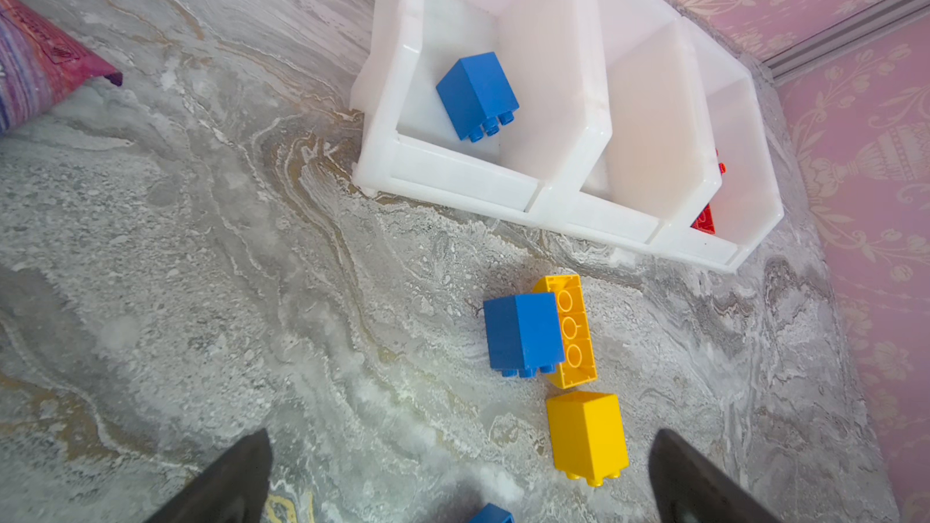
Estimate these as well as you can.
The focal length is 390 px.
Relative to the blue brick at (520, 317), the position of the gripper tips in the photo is lower.
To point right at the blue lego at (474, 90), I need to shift 0.009 meters right and 0.051 meters up.
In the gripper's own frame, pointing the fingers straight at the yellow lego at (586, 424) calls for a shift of 0.073 meters right and 0.109 meters down.
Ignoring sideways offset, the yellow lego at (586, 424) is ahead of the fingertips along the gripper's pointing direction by 0.092 meters.
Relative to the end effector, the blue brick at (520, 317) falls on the right.
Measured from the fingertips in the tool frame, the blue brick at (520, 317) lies 0.034 meters right, 0.053 meters down and 0.112 meters forward.
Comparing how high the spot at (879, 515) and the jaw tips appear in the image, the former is lower.
